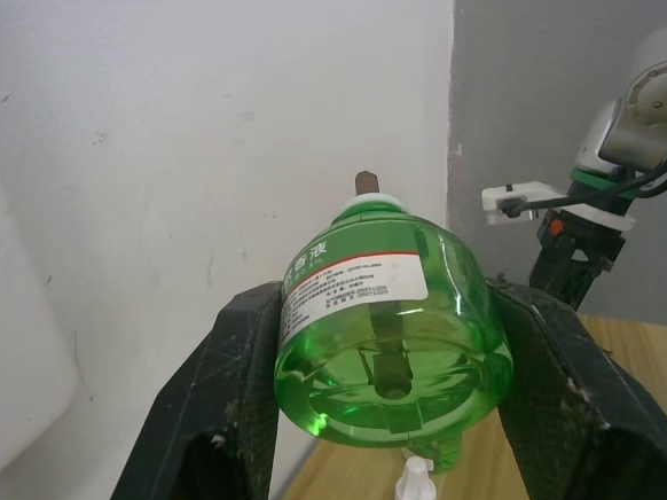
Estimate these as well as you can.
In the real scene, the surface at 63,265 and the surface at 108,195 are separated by 0.033 m, point to point.
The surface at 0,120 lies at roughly 0.146 m from the camera.
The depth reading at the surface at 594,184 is 0.308 m.
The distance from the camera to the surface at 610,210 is 0.300 m.
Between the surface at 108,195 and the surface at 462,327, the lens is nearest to the surface at 462,327.
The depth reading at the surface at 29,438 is 0.130 m.
